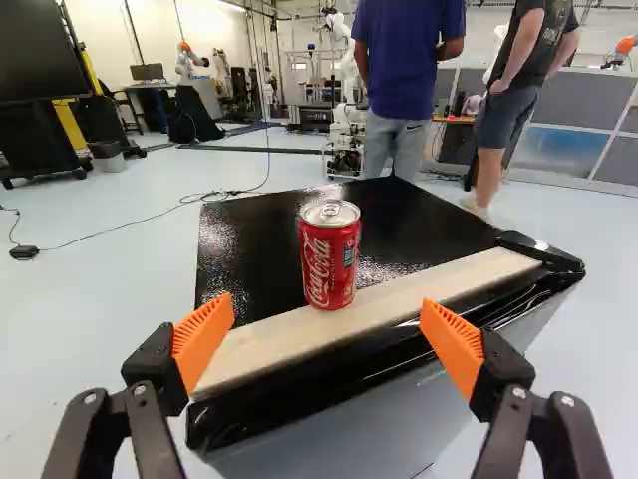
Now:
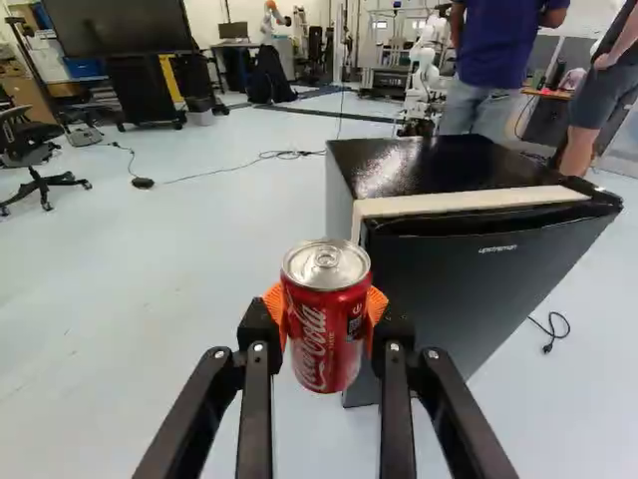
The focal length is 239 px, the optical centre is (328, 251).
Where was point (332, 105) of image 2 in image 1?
[261, 140]
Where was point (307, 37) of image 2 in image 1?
[230, 77]
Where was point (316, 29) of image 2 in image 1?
[238, 70]
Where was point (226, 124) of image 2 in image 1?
[142, 168]
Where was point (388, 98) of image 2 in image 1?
[316, 131]
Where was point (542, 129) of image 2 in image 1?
[454, 150]
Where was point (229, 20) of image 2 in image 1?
[142, 62]
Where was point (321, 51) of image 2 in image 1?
[247, 90]
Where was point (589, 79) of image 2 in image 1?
[488, 104]
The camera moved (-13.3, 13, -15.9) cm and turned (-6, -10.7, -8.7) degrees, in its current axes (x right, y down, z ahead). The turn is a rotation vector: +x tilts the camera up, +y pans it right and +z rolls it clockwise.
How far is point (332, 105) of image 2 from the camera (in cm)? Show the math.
Same point in image 1: (261, 140)
Lens distortion: small
Without the rotation = (261, 140) rotated by (6, 10.7, 8.7) degrees = (324, 106)
Disparity in x = 324 − 332 = -8 px, too small to triangulate
Depth ≈ 493.0 cm
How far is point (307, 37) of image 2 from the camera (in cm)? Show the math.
Same point in image 1: (230, 77)
Lens distortion: small
Without the rotation = (230, 77) rotated by (6, 10.7, 8.7) degrees = (302, 35)
Disparity in x = 302 − 307 = -5 px, too small to triangulate
Depth ≈ 668.8 cm
